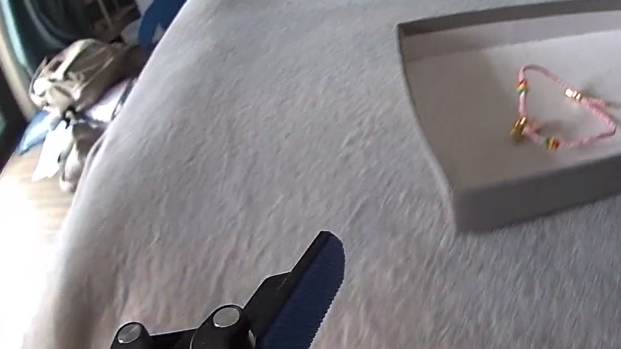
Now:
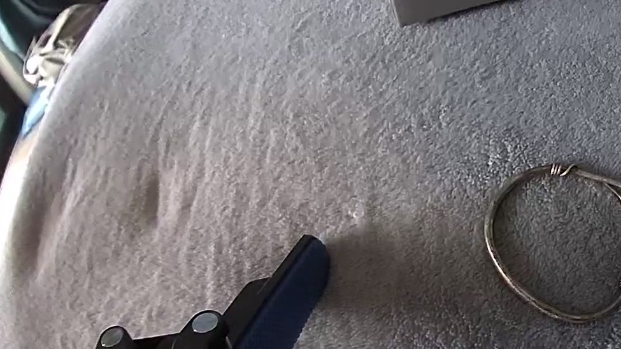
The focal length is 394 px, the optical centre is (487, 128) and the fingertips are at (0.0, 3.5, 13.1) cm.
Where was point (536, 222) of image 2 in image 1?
out of view
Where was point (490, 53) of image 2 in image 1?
[530, 270]
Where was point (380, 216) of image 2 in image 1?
out of view
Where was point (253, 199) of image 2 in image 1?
out of view
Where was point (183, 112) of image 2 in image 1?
[247, 271]
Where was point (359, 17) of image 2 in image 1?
[414, 212]
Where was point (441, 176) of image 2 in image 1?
out of view
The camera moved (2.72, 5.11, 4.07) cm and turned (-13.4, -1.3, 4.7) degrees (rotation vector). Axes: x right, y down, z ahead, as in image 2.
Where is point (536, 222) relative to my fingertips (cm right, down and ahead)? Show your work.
In image 1: out of view, so can't triangulate
Depth by eye ≈ 10.8 cm
Right of the camera = (x - centre x) * depth / focal length = (536 - 487) * 10.8 / 394 = 1.3 cm
Down from the camera = (y - centre y) * depth / focal length = (222 - 128) * 10.8 / 394 = 2.6 cm
Offset = (right, down, depth) - fingertips = (1.3, 2.6, 10.8) - (0.0, 3.5, 13.1) = (1.3, -0.9, -2.3) cm
Would the fingertips close on that exact spot? maybe
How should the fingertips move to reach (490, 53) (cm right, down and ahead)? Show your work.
In image 1: (530, 270)
Lens distortion: small
Without the rotation = (530, 270) rotated by (13.4, 1.3, -4.7) degrees = (544, 169)
Parallax in y = 169 - 53 = 116 px
Pixels from centre = 169 - 128 = 41 px
Depth = (focal length * move down - pixels from centre * move ahead) / parallax = (394 * 5.11 - 41 * 4.07) / 116 = (2013.34 - 166.87) / 116 = 1846.47 / 116 = 15.9 cm
Right of the camera = (x - centre x) * depth / focal length = (490 - 487) * 15.9 / 394 = 0.1 cm
Down from the camera = (y - centre y) * depth / focal length = (53 - 128) * 15.9 / 394 = -3.0 cm
Offset = (right, down, depth) - fingertips = (0.1, -3.0, 15.9) - (0.0, 3.5, 13.1) = (0.1, -6.5, 2.8) cm
Would the fingertips close on that exact spot? no
